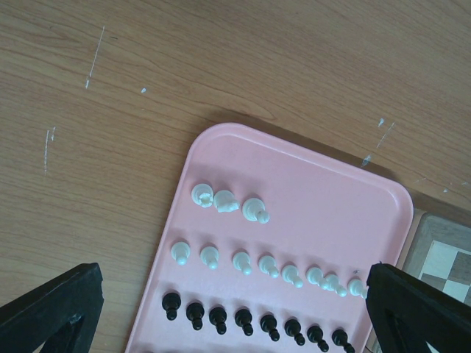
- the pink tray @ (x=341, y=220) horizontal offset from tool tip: 10.0 centimetres to the right
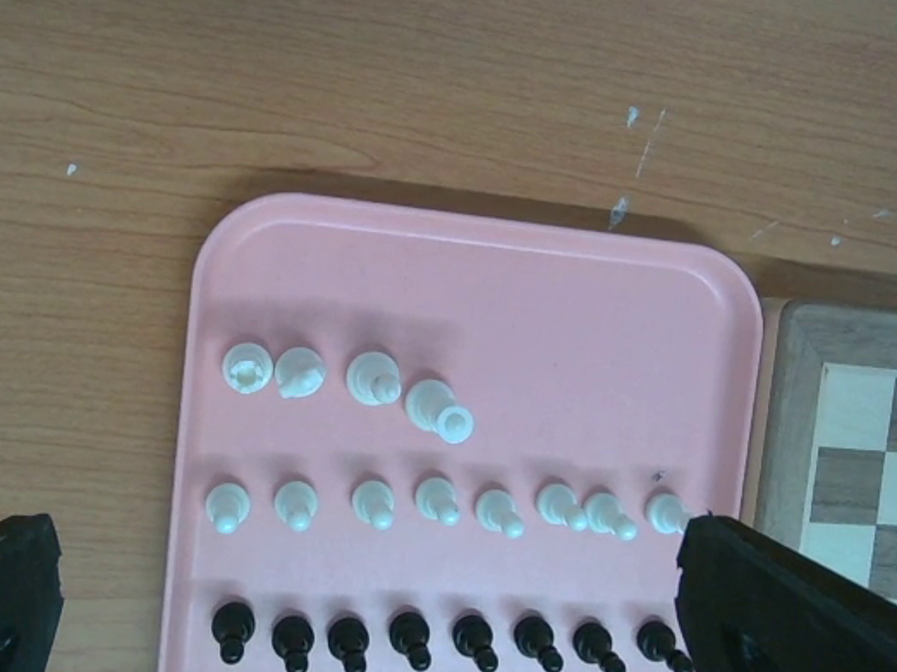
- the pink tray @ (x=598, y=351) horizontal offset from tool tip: 9.1 centimetres to the right
